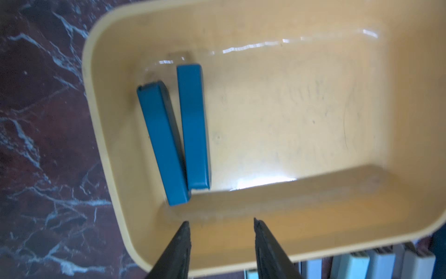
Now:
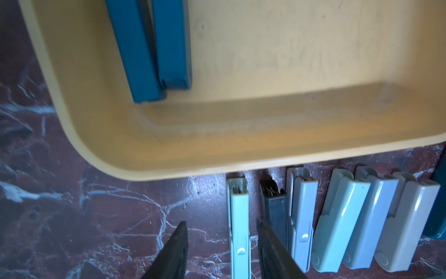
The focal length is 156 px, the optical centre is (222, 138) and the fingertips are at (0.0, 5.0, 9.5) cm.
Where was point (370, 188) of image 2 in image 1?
[370, 264]
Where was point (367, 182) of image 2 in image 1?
[366, 256]
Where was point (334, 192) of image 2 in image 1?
[337, 270]
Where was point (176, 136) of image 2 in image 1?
[199, 221]
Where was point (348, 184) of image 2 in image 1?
[349, 259]
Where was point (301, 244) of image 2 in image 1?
out of view
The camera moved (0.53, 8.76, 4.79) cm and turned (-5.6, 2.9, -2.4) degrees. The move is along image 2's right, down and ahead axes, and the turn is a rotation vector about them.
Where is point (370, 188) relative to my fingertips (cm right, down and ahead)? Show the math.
In image 1: (370, 264)
Lens distortion: small, but non-square pixels can throw off triangulation
Estimated depth ≈ 19.1 cm
Right of the camera ≈ 18.2 cm
Down from the camera ≈ 5.7 cm
Offset = (right, down, depth) − fingertips = (18.2, 5.7, 19.1) − (0.0, 5.0, 9.5) = (18.2, 0.7, 9.6) cm
If I closed now, would that point be between the fingertips? no
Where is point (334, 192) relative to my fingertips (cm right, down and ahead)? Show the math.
In image 1: (337, 270)
Lens distortion: small, but non-square pixels can throw off triangulation
Estimated depth ≈ 20.7 cm
Right of the camera ≈ 14.9 cm
Down from the camera ≈ 6.7 cm
Offset = (right, down, depth) − fingertips = (14.9, 6.7, 20.7) − (0.0, 5.0, 9.5) = (14.9, 1.7, 11.2) cm
If I closed now, would that point be between the fingertips? no
